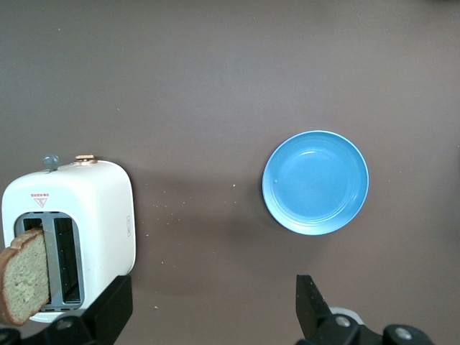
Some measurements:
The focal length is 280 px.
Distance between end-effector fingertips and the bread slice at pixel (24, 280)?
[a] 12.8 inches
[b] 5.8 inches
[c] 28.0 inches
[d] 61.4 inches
a
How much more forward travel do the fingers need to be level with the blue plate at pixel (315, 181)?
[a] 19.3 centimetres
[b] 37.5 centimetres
b
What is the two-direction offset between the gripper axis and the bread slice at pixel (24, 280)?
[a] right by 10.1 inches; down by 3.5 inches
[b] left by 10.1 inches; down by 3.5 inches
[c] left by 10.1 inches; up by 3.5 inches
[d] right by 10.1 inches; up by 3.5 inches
b
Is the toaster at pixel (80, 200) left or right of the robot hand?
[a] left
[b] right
a
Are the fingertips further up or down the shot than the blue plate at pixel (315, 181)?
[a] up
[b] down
b
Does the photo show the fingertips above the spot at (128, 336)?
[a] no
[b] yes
b
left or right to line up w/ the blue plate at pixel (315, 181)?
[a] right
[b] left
a
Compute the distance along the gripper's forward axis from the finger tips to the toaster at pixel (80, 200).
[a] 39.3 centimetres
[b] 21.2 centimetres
b
